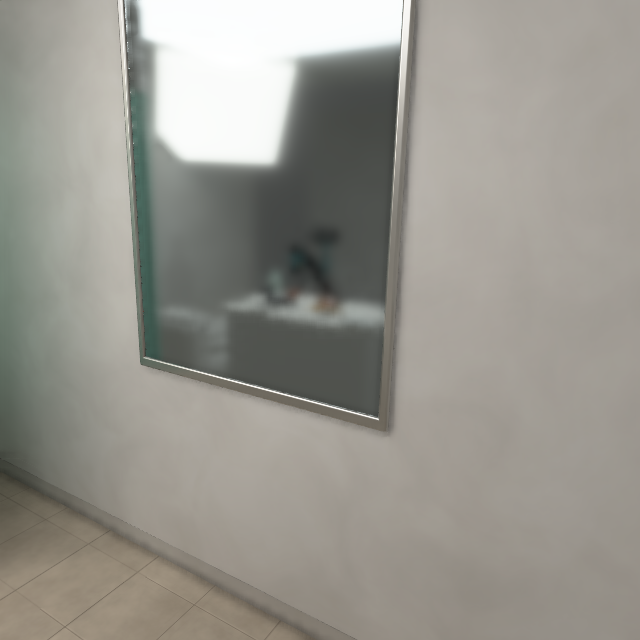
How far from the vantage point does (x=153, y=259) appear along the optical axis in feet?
5.620

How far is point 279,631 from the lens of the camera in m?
1.707

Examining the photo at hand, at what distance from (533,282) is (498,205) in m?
0.188

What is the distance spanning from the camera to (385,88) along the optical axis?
1195 mm

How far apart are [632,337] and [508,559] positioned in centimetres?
63.9

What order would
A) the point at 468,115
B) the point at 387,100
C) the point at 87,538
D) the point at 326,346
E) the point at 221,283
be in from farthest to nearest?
the point at 87,538 → the point at 221,283 → the point at 326,346 → the point at 387,100 → the point at 468,115

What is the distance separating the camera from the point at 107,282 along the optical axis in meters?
1.873

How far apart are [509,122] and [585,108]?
144 mm

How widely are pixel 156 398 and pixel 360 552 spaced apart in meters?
0.900

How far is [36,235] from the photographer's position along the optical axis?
6.706 feet

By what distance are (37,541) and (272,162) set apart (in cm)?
185.7

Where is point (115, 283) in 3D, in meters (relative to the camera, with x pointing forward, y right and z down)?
(1.850, -0.749, -0.134)

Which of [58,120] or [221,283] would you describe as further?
[58,120]

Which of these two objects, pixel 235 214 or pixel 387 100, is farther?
pixel 235 214

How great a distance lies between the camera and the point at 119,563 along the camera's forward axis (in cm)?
199.6

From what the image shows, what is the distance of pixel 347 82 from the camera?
1.240 metres

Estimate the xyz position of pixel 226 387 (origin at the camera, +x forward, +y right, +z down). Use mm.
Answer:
(1645, -305, 220)

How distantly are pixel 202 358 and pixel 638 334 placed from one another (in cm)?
123.5

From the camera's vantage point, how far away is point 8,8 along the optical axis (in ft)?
6.082

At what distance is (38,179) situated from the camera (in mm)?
1964

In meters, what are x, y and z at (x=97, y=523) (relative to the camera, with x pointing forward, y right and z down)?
(2.230, -0.982, 0.898)

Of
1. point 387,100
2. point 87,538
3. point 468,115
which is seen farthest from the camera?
point 87,538

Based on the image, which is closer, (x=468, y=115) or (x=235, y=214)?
(x=468, y=115)
